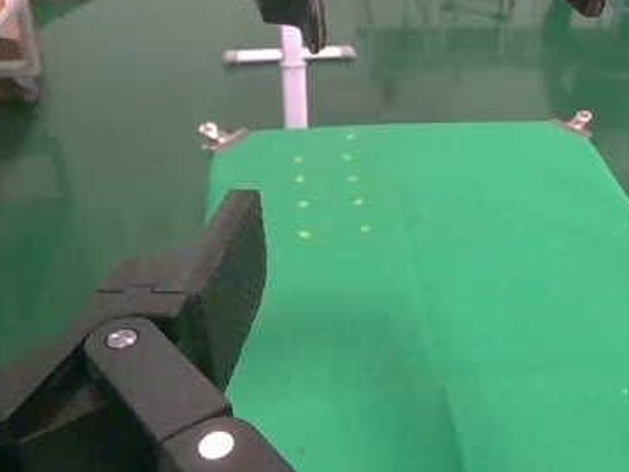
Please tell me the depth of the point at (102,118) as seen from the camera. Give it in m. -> Its depth is about 2.53 m.
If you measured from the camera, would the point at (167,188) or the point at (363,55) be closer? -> The point at (167,188).
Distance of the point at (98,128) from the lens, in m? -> That's 2.48 m.
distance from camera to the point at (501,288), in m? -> Around 0.90 m.
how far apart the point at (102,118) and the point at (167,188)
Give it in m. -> Approximately 0.49 m.
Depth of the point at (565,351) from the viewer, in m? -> Depth: 0.80 m.
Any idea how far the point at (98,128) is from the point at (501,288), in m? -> That's roughly 1.85 m.
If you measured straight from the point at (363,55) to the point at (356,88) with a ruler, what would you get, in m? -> Roughly 0.28 m.
